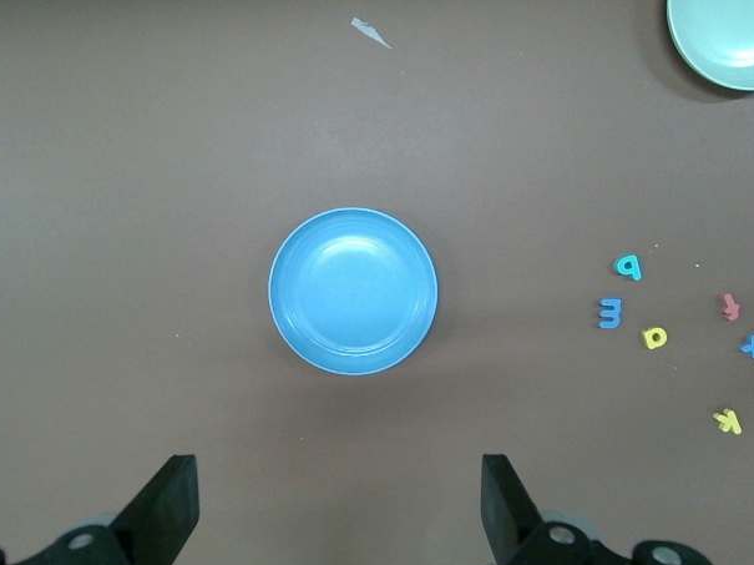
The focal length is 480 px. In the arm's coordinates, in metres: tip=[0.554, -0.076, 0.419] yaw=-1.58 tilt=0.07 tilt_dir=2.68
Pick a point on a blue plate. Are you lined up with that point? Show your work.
Blue plate: pixel (352, 283)
Spot straight below the gripper: (374, 282)
Offset right in the picture ≈ -0.026 m
Offset up in the picture ≈ -0.001 m
Picture right, in the arm's axes = (cos(yaw), sin(yaw)) = (cos(-1.58), sin(-1.58)) = (-0.009, -1.000)
Picture up, in the arm's axes = (-sin(yaw), cos(yaw)) = (1.000, -0.009)
Move = offset right × picture right + offset up × picture up = -0.026 × (-0.009, -1.000) + (-0.001) × (1.000, -0.009) = (-0.001, 0.026) m
Goal = tip + move = (0.554, -0.076) + (-0.001, 0.026) = (0.553, -0.050) m
Length of the move = √((-0.001)² + 0.026²) = 0.026 m
Lined up (within 0.02 m)? 0.026 ≥ 0.02, so no
